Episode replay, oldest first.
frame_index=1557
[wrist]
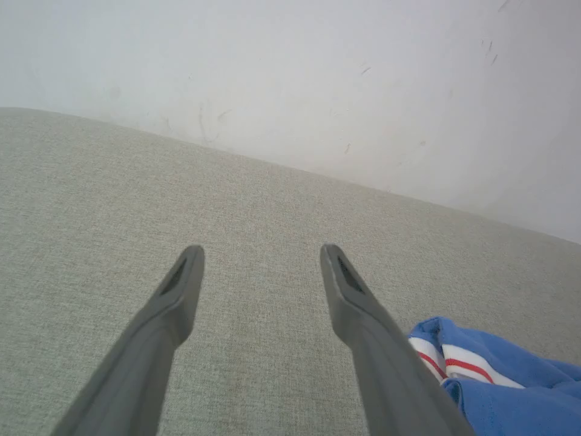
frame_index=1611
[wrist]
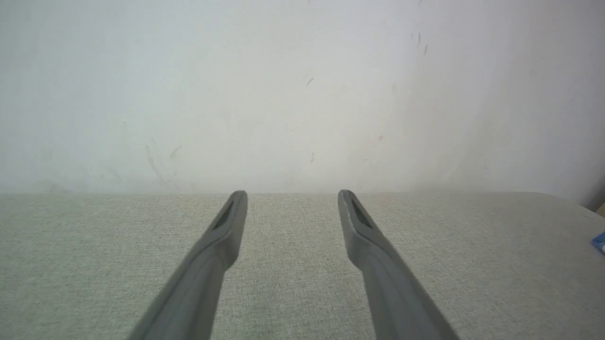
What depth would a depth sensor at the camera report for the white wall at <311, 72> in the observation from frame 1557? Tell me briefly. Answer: 47.1 centimeters, roughly.
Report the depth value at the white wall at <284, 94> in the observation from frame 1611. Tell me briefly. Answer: 35.2 centimeters or so.
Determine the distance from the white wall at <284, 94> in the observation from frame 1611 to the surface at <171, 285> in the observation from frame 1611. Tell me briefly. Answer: Close to 33.1 centimeters.
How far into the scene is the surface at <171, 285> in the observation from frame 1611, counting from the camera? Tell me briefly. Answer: Roughly 6.2 centimeters from the viewpoint.
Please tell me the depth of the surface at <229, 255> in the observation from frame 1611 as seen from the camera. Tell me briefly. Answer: About 8.1 centimeters.
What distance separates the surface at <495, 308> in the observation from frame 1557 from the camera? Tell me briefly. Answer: Approximately 29.5 centimeters.
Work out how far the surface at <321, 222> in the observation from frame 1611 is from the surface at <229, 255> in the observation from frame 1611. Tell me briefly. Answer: My estimate is 17.6 centimeters.
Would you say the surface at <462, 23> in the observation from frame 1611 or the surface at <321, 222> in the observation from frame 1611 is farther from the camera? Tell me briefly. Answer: The farther one is the surface at <462, 23> in the observation from frame 1611.
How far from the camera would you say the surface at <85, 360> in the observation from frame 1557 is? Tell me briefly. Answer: It's about 15.7 centimeters away.
